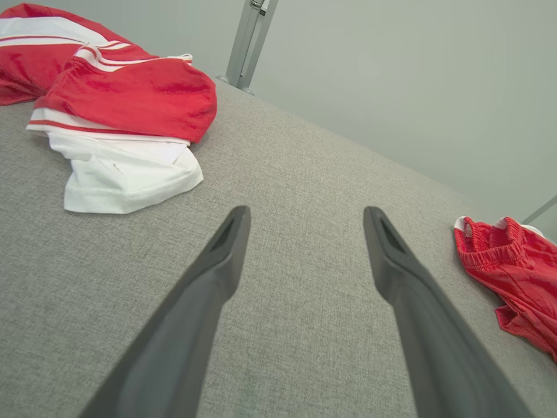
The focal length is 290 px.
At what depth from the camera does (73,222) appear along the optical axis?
19.2cm

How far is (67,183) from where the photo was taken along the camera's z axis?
197mm

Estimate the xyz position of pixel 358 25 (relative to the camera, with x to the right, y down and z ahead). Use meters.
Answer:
(0.176, -0.404, 0.590)

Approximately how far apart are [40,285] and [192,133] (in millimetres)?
154

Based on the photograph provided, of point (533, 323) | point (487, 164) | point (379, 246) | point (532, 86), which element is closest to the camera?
point (379, 246)

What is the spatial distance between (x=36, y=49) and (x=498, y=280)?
0.47 metres

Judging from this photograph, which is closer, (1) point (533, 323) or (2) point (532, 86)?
(1) point (533, 323)

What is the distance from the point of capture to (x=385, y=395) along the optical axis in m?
0.19

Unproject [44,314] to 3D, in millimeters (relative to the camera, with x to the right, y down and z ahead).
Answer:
(-129, 59, 160)

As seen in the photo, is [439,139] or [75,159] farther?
[439,139]

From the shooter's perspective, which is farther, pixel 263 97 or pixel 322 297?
pixel 263 97

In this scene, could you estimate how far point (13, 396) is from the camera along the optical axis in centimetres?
14.0

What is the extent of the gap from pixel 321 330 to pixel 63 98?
25.1cm

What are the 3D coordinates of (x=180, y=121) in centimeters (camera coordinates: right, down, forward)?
(-8.4, -7.6, 24.7)

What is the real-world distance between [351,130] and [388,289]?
727 millimetres

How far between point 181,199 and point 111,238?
0.187ft

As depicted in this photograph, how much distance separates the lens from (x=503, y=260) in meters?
0.27

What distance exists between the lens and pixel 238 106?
1.227 feet

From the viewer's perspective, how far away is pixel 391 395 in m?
0.19

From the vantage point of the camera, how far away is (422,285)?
0.07 m

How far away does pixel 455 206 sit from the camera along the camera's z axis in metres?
0.41

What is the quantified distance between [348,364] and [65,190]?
227 mm

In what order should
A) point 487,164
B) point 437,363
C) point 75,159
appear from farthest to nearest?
point 487,164 → point 75,159 → point 437,363
